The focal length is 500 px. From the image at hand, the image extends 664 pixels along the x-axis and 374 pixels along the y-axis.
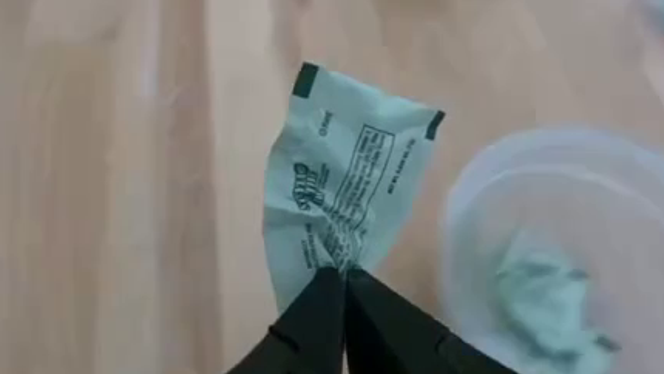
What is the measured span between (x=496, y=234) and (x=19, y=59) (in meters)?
0.242

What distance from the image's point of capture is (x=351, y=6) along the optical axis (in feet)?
0.947

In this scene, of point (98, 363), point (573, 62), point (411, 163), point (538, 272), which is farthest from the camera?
point (573, 62)

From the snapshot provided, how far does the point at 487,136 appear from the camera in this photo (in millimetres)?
251

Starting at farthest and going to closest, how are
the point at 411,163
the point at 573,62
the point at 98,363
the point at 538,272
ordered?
1. the point at 573,62
2. the point at 538,272
3. the point at 98,363
4. the point at 411,163

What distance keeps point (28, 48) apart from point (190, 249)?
142 millimetres

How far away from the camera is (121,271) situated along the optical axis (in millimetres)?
189

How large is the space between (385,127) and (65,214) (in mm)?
151

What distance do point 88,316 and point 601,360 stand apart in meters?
0.198

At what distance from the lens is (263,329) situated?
186 millimetres

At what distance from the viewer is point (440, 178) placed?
0.768ft

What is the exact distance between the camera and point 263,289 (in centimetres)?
19.4

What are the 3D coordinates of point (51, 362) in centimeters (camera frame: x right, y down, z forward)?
(-10.0, 6.3, 16.8)

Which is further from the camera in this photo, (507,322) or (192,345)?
(507,322)

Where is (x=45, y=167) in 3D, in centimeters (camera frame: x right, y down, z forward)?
(-12.5, -0.9, 20.8)

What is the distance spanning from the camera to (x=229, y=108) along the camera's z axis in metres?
0.238

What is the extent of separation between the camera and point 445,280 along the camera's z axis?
0.207 meters

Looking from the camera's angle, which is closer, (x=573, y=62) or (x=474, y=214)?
(x=474, y=214)

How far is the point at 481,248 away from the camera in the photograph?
218mm

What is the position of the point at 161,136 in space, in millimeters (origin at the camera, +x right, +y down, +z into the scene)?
(-78, -23, 224)

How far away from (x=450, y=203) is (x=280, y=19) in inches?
5.39

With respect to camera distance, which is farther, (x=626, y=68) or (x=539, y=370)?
(x=626, y=68)

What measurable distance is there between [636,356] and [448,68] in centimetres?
15.8
